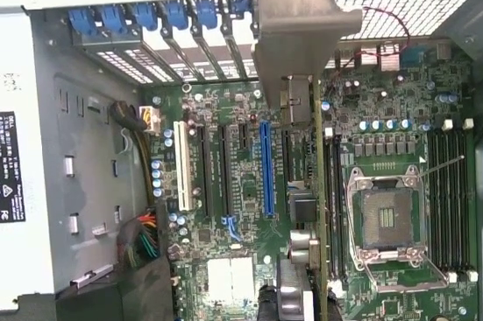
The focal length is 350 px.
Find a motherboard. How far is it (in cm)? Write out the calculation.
Pixel: (232, 167)
Opposite edges: (166, 207), (473, 194)
Size in pixels = √((473 - 166)² + (207 - 194)²) = 307 px
Physical size ≈ 30.5 cm
Depth = focal length · physical size / size in pixels = 350 · 30.5 / 307 = 34.8 cm
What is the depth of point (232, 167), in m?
0.342
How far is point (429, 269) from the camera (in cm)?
34.4
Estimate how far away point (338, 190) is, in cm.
34.0
